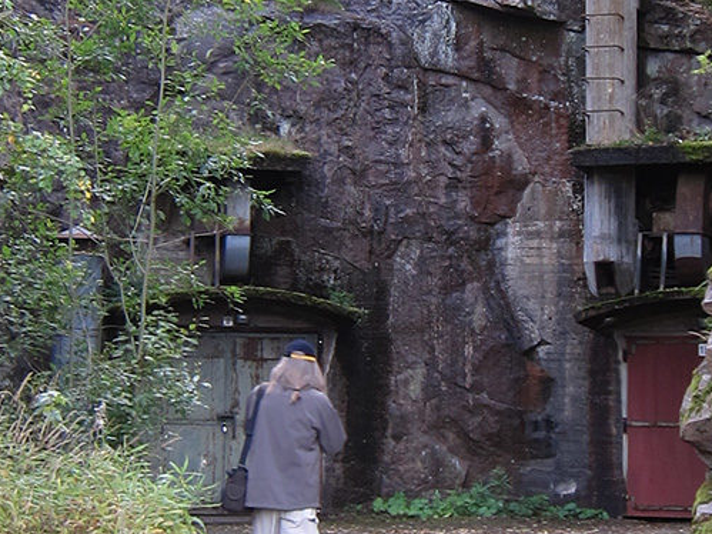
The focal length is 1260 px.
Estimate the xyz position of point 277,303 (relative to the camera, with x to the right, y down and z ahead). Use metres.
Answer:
(-0.91, 0.43, 14.92)

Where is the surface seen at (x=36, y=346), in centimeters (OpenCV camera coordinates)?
(-214, 53, 867)

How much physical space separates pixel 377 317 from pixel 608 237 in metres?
3.08

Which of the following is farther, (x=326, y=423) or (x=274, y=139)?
(x=274, y=139)

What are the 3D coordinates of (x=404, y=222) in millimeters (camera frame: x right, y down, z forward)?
(621, -573, 16107)

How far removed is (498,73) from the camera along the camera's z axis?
53.4ft

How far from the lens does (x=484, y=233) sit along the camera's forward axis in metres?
16.0

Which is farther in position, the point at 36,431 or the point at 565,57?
the point at 565,57

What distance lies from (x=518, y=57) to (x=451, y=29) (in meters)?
0.94

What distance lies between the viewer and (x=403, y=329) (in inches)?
624

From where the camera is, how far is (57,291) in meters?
8.39

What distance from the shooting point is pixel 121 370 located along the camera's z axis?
8744 millimetres

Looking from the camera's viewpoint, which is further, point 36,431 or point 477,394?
point 477,394

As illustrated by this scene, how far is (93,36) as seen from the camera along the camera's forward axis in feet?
31.1

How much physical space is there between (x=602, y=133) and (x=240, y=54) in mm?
6507

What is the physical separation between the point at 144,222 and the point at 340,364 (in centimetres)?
607

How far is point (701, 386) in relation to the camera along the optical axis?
10.3 metres

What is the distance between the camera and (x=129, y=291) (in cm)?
934

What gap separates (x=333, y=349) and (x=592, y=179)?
3.76 metres

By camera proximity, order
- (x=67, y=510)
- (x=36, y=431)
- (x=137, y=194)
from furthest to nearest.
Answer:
(x=137, y=194)
(x=36, y=431)
(x=67, y=510)

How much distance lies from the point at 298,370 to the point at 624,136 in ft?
31.1

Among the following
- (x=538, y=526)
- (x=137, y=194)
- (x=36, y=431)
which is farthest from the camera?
(x=538, y=526)

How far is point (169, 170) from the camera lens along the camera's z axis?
30.3 ft
